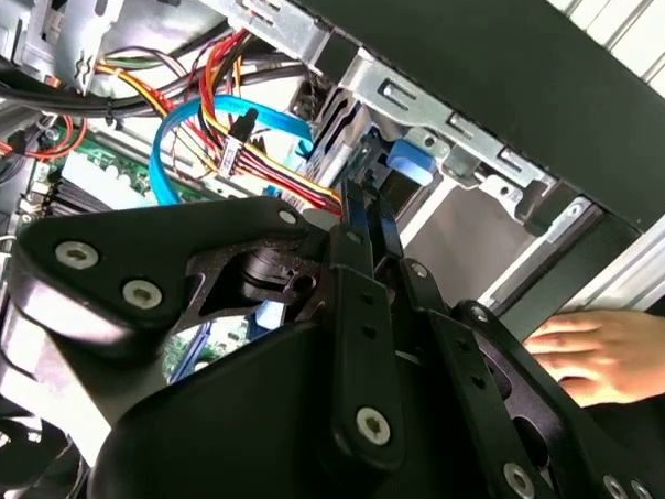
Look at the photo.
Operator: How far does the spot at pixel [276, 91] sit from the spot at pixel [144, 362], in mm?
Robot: ~250 mm
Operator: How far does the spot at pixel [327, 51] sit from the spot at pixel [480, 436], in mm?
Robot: ~107 mm
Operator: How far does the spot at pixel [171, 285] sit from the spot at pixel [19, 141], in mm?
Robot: ~244 mm
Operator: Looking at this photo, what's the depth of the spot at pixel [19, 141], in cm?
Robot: ~24.9 cm
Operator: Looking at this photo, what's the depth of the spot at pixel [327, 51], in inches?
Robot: ~4.9 in
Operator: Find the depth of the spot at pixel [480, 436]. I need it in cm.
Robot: ~7.2 cm
